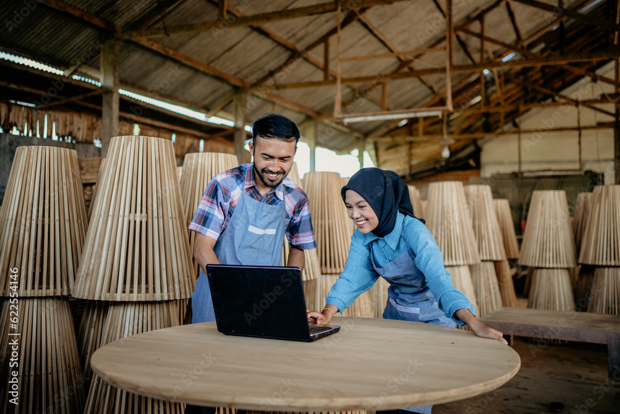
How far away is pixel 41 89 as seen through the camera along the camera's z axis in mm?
6988

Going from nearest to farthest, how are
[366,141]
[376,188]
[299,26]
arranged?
[376,188]
[299,26]
[366,141]

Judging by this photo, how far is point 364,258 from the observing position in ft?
7.47

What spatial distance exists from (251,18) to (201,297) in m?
5.64

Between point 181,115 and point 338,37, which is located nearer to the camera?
point 338,37

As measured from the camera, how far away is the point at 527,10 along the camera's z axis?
1099cm

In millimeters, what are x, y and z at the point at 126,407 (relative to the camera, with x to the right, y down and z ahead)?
(-802, 873, 2070)

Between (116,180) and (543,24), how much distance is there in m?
12.5

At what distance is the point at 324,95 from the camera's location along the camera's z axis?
1203 cm

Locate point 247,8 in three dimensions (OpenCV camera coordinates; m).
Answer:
(-1.04, -3.28, 7.84)

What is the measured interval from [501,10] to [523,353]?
27.3 ft

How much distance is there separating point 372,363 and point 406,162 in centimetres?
1574

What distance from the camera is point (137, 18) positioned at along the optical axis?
7.16m

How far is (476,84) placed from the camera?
14070 mm

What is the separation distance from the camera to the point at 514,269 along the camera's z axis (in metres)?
9.62

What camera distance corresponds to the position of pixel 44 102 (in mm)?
7129

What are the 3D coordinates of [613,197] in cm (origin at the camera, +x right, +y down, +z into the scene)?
(307, -9, 480)

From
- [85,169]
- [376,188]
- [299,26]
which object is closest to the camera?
[376,188]

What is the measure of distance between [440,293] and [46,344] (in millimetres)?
1974

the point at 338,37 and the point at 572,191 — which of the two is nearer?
the point at 338,37

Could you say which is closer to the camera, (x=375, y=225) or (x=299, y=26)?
(x=375, y=225)

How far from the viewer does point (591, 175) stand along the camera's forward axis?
42.0 ft

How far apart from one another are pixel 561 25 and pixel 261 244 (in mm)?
11896
